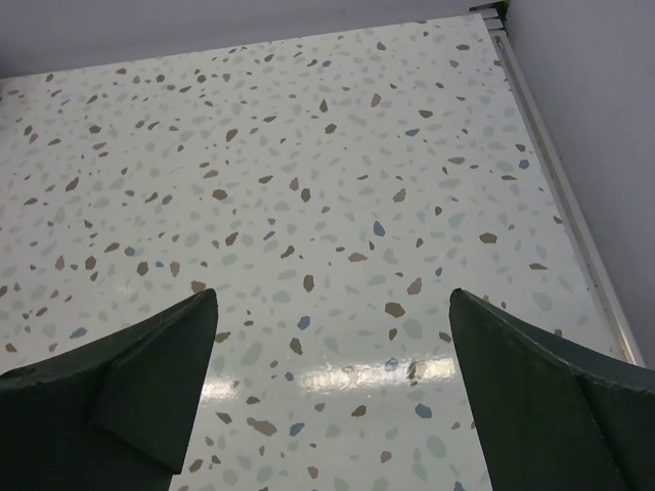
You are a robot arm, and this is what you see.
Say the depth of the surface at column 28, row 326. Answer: 45.5 centimetres
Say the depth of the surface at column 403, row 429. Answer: 36.9 centimetres
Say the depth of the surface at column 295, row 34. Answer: 66.0 centimetres
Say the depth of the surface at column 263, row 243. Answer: 47.6 centimetres
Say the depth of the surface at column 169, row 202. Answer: 51.9 centimetres
